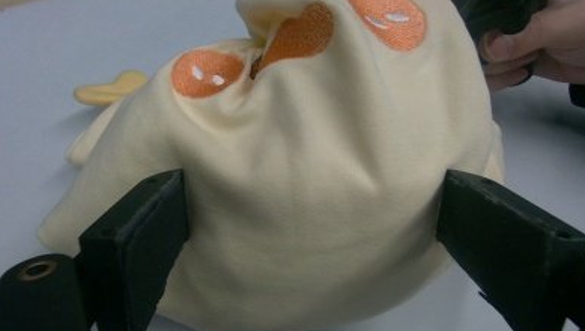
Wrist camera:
Operator: Range to the spot at column 530, row 81?
Robot: 31.2 cm
Operator: Range to the spot at column 582, row 324?
Robot: 6.3 cm
Operator: Range to the spot at column 417, row 23?
Robot: 9.7 cm
Operator: Range to the spot at column 430, row 252?
Robot: 9.6 cm
Operator: Range to the spot at column 468, row 50?
Robot: 9.7 cm
Operator: Range to the spot at column 106, row 309?
Robot: 6.0 cm
Operator: How far away does the spot at column 510, row 88 sit from the point where this was shot?
Robot: 29.7 cm
